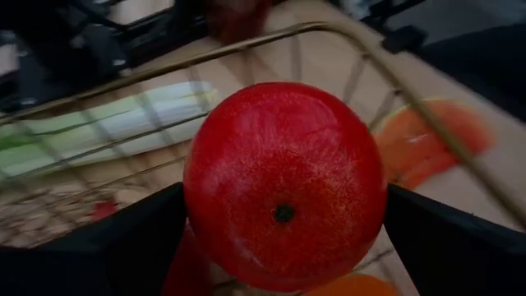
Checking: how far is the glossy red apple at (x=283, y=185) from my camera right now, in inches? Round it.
3
